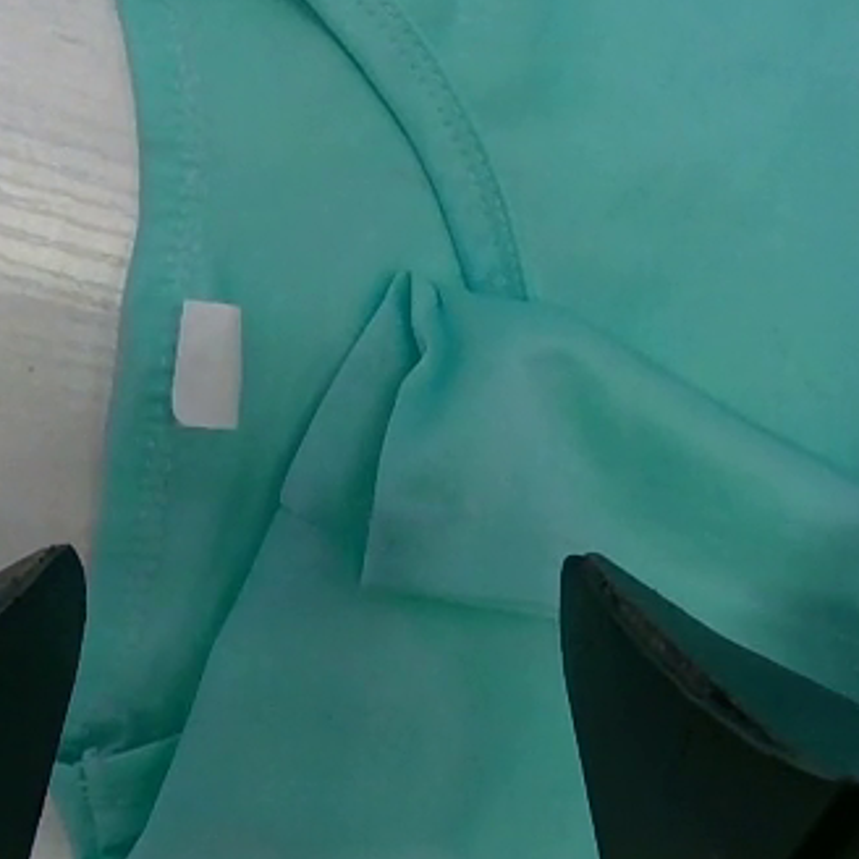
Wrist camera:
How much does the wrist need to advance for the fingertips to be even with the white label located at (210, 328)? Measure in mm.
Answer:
74 mm
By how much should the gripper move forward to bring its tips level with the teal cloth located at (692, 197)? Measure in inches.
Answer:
4.9 in
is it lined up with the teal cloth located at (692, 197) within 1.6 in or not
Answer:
no
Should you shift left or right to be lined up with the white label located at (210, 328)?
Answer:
left
